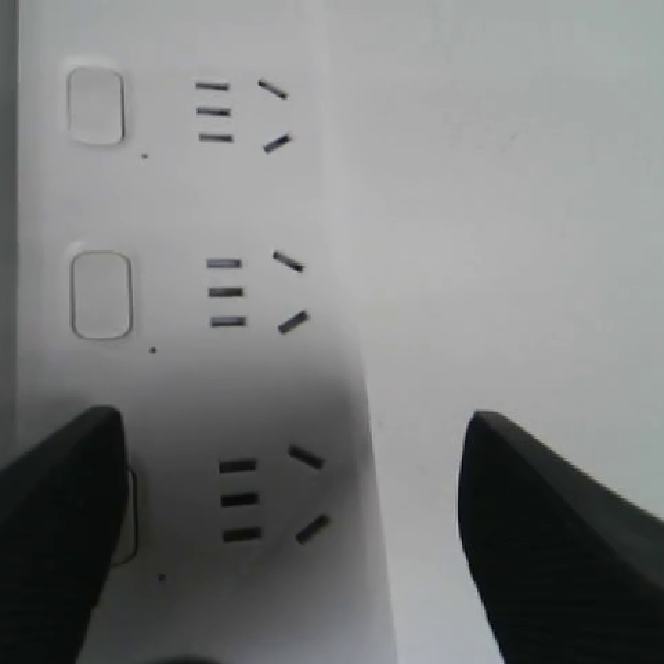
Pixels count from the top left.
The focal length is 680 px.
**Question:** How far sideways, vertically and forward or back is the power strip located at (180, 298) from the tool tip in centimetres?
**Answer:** 2.2 centimetres left / 2.6 centimetres up / 2.8 centimetres forward

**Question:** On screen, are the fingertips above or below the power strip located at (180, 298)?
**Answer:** below

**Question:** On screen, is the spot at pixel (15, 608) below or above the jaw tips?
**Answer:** below

